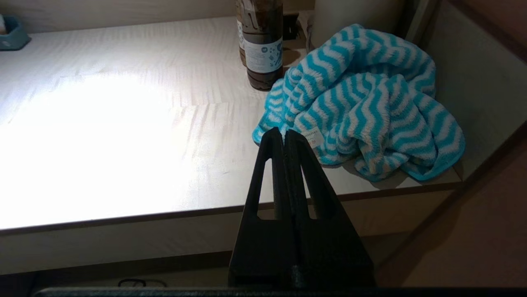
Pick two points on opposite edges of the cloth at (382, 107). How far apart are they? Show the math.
True size ≈ 24.0 cm
Endpoints: (284, 76), (463, 134)
Size in the image = sqrt((463 - 284)^2 + (134 - 76)^2) = 188 px
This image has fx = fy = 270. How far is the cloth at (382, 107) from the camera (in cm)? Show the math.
Depth = focal length * true size / size in the image = 270 * 24.0 / 188 = 34.5 cm
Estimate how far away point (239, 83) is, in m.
0.50
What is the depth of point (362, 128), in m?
0.30
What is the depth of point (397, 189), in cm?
35.2
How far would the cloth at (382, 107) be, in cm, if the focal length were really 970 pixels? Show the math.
Depth = focal length * true size / size in the image = 970 * 24.0 / 188 = 123.8 cm
